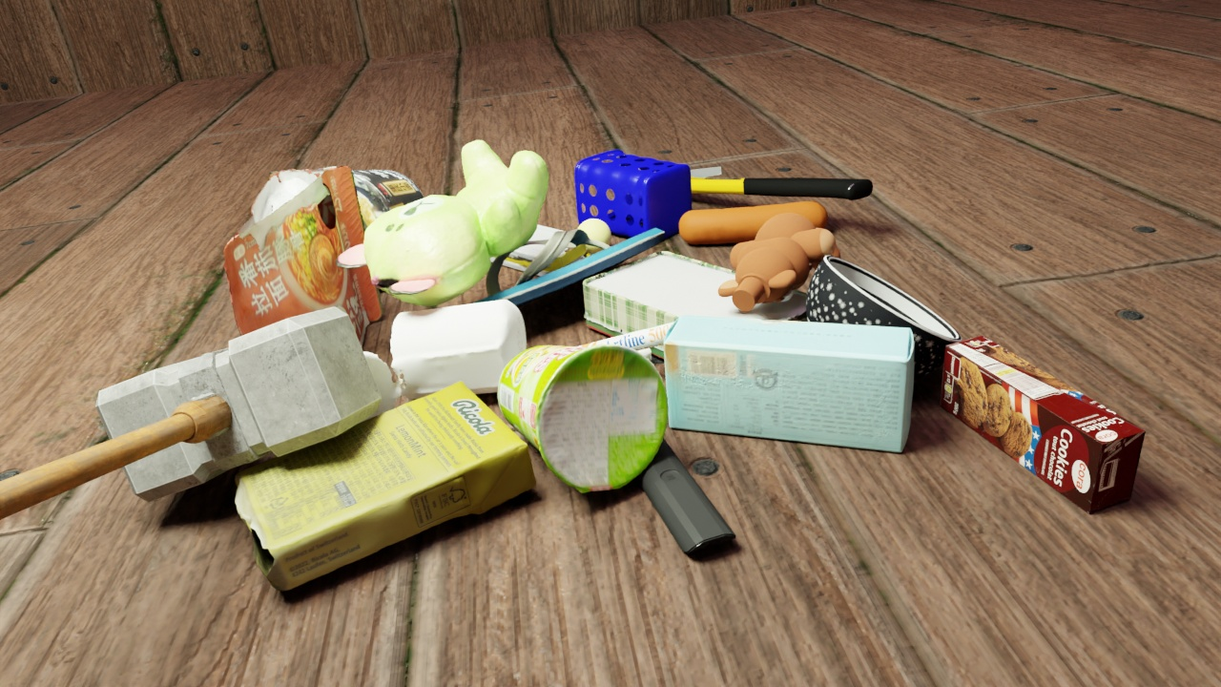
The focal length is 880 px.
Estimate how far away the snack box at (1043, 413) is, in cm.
58.4
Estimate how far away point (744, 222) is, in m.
0.956
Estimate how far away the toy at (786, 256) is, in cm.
72.5
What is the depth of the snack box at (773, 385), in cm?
63.4
